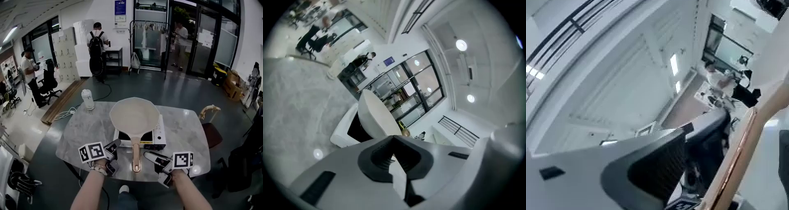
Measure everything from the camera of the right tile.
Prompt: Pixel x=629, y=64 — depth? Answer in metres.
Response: 2.825

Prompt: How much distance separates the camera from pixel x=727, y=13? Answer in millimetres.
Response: 2650

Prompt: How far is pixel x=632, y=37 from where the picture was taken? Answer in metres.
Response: 1.989

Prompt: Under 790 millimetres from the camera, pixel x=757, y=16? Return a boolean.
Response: False

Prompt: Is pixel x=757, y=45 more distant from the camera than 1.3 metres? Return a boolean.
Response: True

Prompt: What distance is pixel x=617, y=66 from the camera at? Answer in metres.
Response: 2.592

